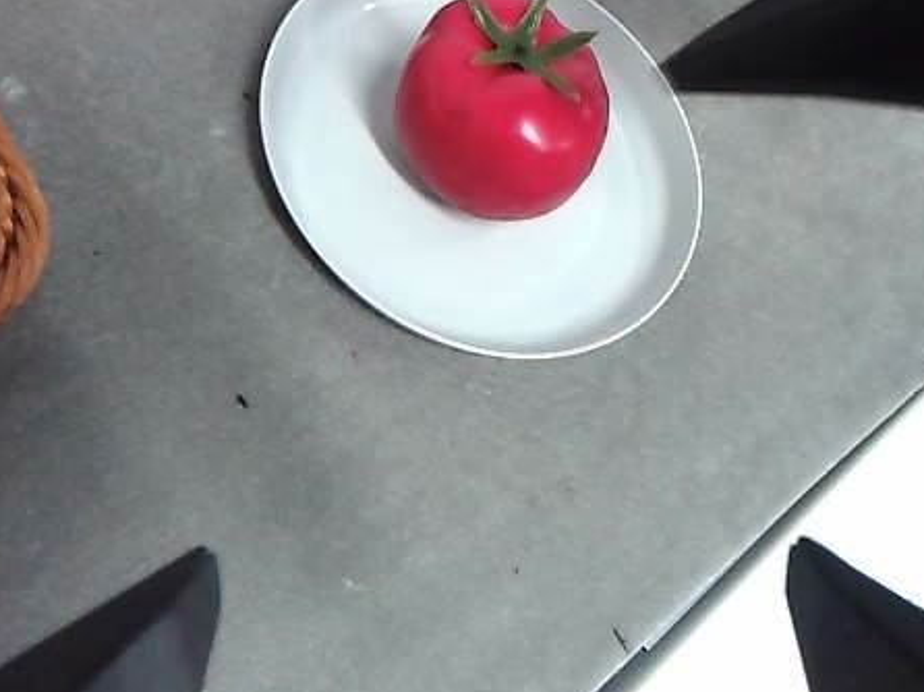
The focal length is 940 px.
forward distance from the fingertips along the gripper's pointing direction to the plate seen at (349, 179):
26.0 centimetres
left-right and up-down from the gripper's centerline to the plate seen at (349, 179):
6.2 centimetres to the left, 0.3 centimetres up
